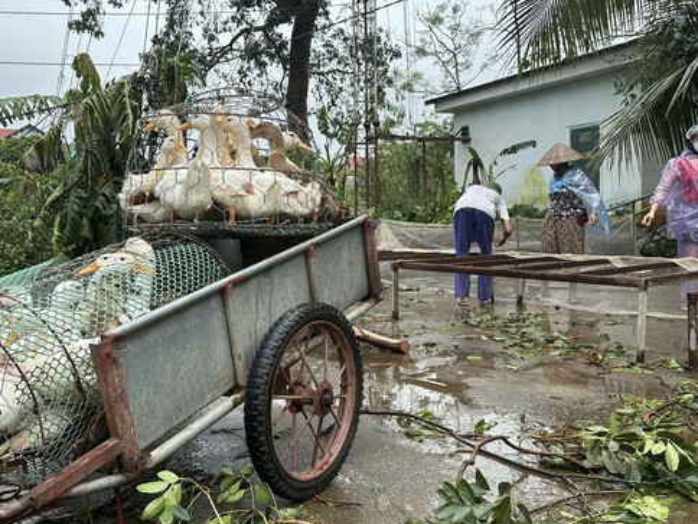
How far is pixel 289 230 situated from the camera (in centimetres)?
378

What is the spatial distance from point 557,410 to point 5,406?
2.98 meters

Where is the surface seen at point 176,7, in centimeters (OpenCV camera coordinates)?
(-305, -450, 1248)

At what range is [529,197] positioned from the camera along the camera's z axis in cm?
1369

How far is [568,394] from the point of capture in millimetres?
4443

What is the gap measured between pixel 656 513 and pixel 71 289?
2.40 m

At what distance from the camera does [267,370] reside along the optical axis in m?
2.73

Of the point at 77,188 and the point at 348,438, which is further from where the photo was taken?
the point at 77,188

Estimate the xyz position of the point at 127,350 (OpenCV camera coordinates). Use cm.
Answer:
(-70, 28, 226)

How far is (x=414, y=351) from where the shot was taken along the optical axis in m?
5.79

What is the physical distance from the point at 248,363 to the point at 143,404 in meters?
0.63

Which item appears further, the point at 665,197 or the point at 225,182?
the point at 665,197

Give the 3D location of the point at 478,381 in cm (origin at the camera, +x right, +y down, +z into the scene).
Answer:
(87, 81, 480)

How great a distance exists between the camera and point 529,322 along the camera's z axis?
22.6 ft

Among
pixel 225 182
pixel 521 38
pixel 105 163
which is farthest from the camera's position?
pixel 105 163

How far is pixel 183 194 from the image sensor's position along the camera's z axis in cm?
366

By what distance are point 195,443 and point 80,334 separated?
1.37 m

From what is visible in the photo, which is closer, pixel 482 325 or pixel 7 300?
pixel 7 300

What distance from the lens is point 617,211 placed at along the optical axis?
36.5 feet

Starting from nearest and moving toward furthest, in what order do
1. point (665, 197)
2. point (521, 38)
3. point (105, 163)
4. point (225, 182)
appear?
point (225, 182) < point (521, 38) < point (665, 197) < point (105, 163)

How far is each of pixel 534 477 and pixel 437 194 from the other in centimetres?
1216

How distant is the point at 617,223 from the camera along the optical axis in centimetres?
1021

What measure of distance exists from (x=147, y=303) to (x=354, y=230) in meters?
1.28
